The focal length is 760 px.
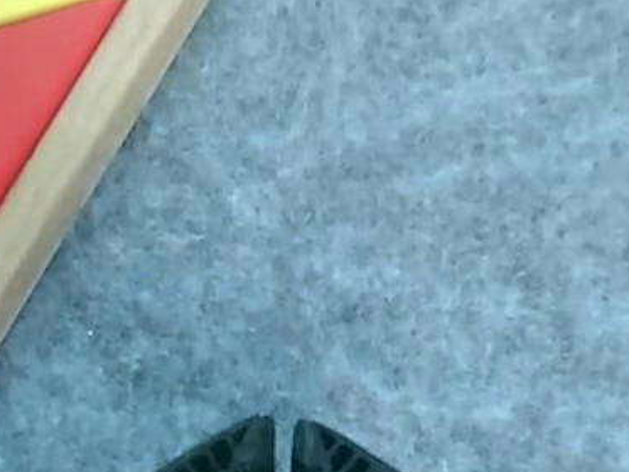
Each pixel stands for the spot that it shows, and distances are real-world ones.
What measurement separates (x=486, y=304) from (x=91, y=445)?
0.077m

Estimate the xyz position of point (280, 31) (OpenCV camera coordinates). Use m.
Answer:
(-0.007, -0.040, 0.152)

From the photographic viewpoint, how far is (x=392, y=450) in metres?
0.133

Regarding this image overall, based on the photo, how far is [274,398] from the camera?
13.7cm

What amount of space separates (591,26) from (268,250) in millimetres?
74

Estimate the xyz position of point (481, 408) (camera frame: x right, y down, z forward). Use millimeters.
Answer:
(30, 31, 134)

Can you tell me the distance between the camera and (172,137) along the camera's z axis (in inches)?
5.86

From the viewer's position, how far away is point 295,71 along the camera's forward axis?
0.150 metres

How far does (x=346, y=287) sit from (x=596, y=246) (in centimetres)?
4.6

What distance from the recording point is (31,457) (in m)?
0.137

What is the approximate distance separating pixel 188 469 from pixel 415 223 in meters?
0.061

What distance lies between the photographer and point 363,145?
0.146 m

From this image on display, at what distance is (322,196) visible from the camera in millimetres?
144

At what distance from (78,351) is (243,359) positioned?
0.031 metres

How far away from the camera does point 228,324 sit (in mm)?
140

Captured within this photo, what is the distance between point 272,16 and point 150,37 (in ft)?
0.080

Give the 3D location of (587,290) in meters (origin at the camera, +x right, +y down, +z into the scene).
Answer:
(0.049, 0.010, 0.137)

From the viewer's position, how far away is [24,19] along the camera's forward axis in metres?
0.145
